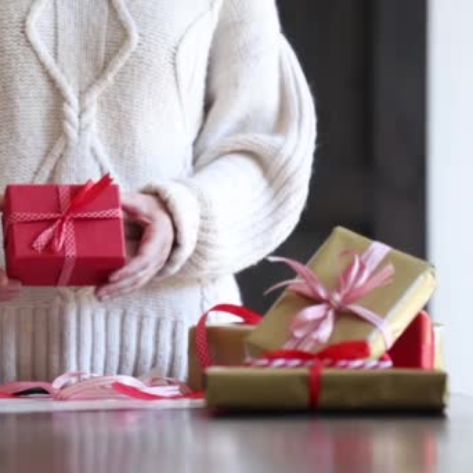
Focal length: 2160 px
[INFO] shallower of the wrapped present @ (325, 383) and the red gift box @ (64, 234): The wrapped present
[INFO] the wrapped present @ (325, 383) longest dimension: 0.2 metres
[INFO] the red gift box @ (64, 234) physical width: 0.1 metres
[INFO] the pink ribbon bow @ (338, 299) distance from lens: 2.0 metres
